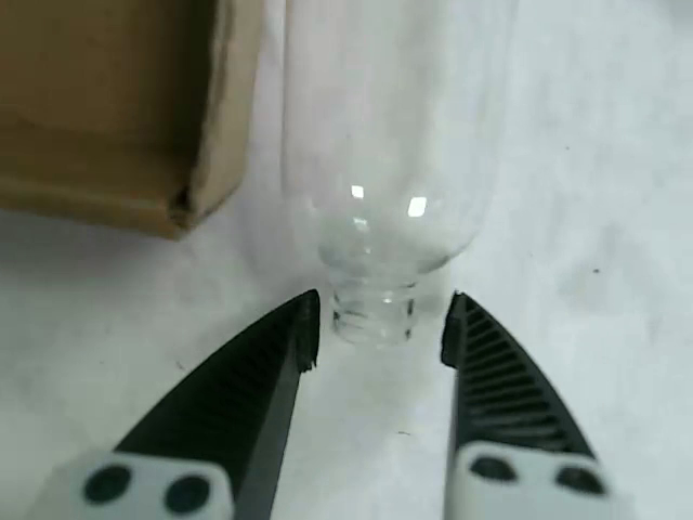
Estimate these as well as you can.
### Estimate the real-world distance between pixel (393, 98) and pixel (589, 93).
a) 52 mm
b) 84 mm
c) 137 mm
a)

### Camera distance of pixel (572, 187)?
a) 504 mm
b) 978 mm
c) 134 mm
d) 259 mm
c)

### Work out how far pixel (589, 93) is from the camera's viewpoint.
a) 128 mm
b) 86 mm
a)

